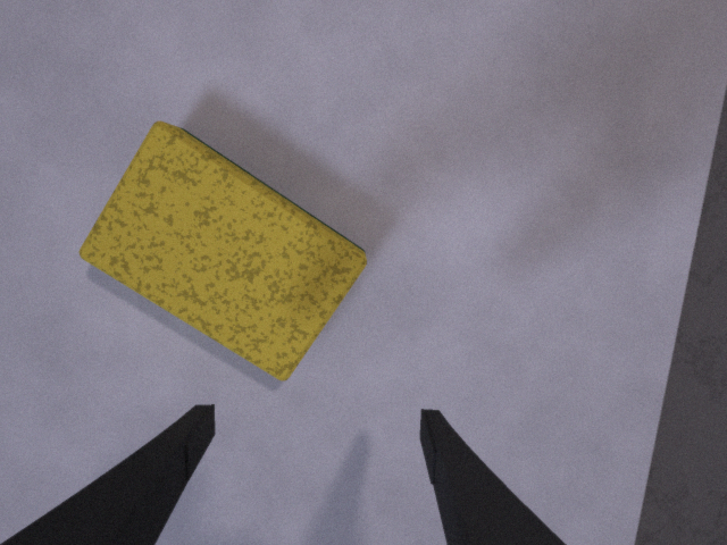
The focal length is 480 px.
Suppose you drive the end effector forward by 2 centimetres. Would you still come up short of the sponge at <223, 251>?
yes
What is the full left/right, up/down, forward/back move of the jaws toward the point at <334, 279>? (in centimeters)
0 centimetres to the right, 4 centimetres up, 4 centimetres forward
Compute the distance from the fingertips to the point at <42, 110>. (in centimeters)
17 centimetres
